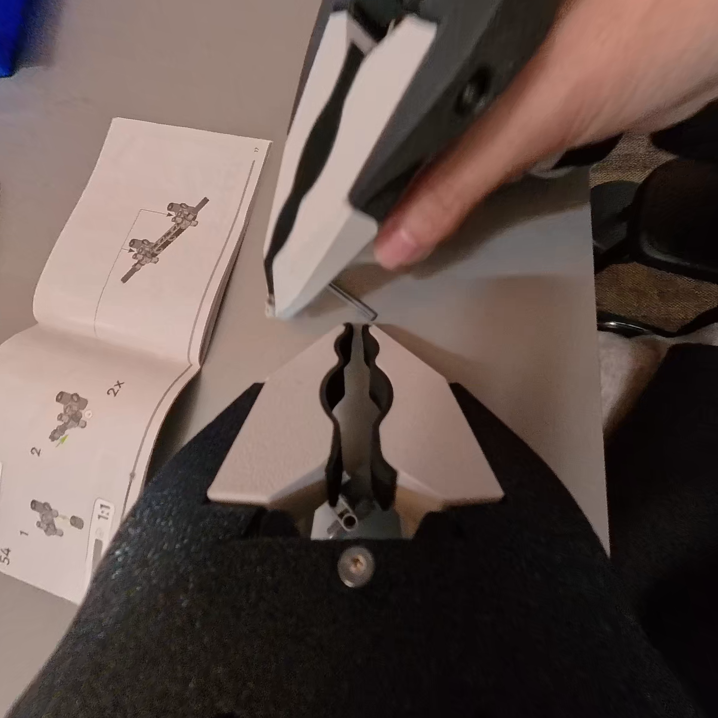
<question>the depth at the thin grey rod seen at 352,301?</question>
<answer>about 156 millimeters</answer>
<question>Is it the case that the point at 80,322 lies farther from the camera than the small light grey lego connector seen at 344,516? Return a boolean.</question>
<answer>true</answer>
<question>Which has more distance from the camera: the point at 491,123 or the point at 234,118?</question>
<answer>the point at 234,118</answer>
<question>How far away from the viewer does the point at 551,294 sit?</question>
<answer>about 147 millimeters</answer>
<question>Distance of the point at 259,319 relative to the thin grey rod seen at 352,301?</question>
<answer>about 51 millimeters</answer>
